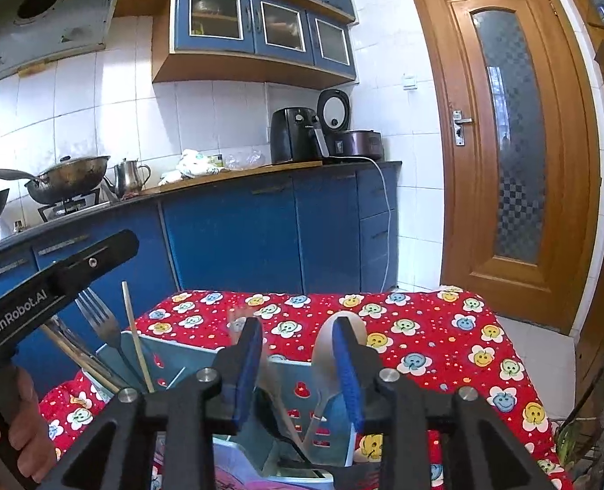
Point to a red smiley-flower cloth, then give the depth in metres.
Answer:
(427, 347), 0.282 metres

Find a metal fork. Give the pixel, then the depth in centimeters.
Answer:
(97, 316), 16.8 centimeters

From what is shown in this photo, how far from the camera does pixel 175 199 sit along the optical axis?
0.667 metres

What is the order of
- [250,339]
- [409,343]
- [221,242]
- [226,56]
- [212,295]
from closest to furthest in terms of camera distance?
[250,339] → [409,343] → [212,295] → [221,242] → [226,56]

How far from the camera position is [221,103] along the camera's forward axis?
119.7 centimetres

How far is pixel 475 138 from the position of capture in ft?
3.386

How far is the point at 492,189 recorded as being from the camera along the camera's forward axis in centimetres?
104.8

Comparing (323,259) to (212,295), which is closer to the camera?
(212,295)

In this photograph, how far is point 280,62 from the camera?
1.051 meters

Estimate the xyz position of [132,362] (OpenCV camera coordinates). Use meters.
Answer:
(-0.145, 0.100, 0.182)

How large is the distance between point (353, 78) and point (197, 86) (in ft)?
2.933

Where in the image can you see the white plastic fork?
[239,319]

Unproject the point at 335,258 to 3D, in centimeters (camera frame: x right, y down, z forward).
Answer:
(14.5, 5.9, 116.9)

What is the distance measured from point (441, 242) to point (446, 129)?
613 millimetres

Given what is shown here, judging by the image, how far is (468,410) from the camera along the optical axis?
5.5cm

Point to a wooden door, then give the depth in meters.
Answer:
(510,140), 0.908 meters

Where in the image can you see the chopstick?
(135, 334)

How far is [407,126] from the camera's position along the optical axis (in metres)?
1.305

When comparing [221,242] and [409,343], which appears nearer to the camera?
[409,343]

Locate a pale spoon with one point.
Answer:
[326,347]

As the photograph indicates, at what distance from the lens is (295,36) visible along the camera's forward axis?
1057 mm

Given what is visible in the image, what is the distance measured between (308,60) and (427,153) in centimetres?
78.4

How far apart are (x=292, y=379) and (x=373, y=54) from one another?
5.607 feet
